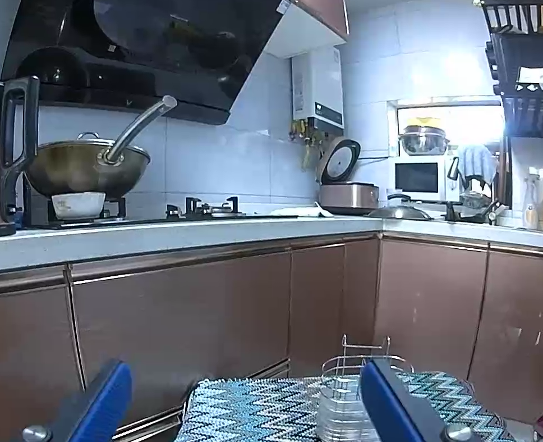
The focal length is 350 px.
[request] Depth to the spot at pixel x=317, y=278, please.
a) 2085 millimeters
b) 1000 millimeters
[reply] b) 1000 millimeters
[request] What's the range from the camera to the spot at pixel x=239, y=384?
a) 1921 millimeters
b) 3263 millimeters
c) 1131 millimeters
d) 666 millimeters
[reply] d) 666 millimeters
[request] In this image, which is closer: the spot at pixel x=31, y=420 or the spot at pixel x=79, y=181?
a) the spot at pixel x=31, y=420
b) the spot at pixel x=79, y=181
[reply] a) the spot at pixel x=31, y=420
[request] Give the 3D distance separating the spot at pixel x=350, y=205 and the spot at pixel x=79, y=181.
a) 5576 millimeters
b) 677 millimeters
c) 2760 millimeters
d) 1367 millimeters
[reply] d) 1367 millimeters
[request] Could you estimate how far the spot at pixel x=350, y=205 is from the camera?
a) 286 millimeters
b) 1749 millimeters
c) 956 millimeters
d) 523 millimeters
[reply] b) 1749 millimeters
